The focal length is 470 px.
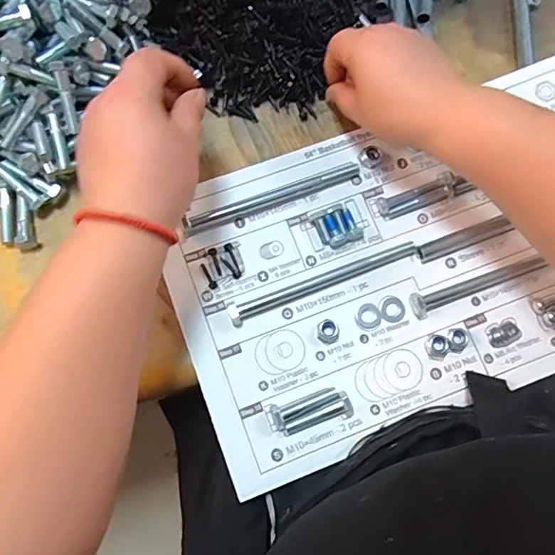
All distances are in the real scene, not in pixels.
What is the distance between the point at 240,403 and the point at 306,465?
65mm

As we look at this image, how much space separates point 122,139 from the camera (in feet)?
0.854

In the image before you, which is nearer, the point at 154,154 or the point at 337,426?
the point at 154,154

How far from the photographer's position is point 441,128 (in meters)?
0.314

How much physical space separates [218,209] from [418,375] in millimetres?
203

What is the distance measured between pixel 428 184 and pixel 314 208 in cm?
9.5

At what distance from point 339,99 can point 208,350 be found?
22.1 centimetres

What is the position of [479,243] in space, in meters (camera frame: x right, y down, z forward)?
(0.164, -0.027, 0.381)

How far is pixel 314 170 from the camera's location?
0.388 m

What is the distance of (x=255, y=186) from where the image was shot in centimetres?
38.7

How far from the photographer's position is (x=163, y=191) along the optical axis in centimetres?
26.8

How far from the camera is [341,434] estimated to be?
1.141 feet

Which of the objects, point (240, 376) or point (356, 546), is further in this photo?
point (240, 376)

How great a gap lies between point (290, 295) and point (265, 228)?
0.059 meters

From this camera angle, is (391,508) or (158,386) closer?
(391,508)

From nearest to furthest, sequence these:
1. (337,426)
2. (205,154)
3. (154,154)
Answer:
1. (154,154)
2. (337,426)
3. (205,154)

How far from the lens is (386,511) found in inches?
8.81

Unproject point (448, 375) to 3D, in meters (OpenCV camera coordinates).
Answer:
(0.131, 0.075, 0.360)

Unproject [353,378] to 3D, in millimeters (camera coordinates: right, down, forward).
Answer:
(58, 77, 358)

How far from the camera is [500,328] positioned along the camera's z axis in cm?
36.7

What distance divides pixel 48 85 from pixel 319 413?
320mm

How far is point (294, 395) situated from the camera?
0.352 metres

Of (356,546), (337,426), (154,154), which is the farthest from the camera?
(337,426)
